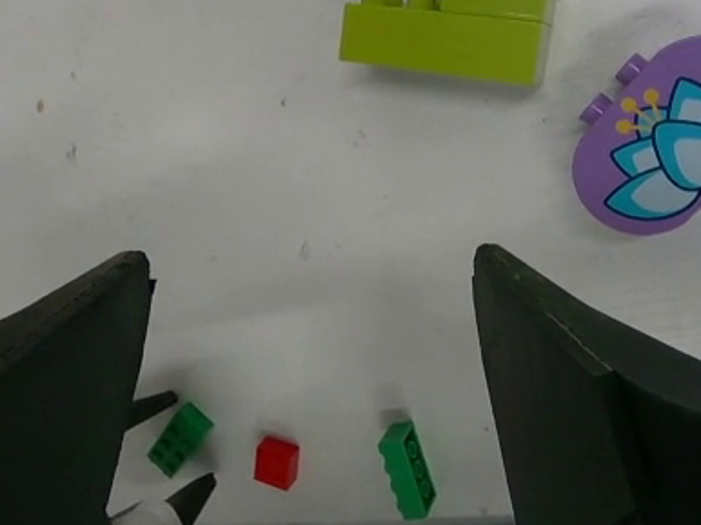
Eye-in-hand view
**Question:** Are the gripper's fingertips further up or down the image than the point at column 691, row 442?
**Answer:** Up.

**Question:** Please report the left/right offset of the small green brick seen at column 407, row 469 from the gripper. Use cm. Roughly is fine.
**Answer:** 3 centimeters right.

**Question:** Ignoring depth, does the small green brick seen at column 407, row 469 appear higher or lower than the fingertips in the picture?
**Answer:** Lower.

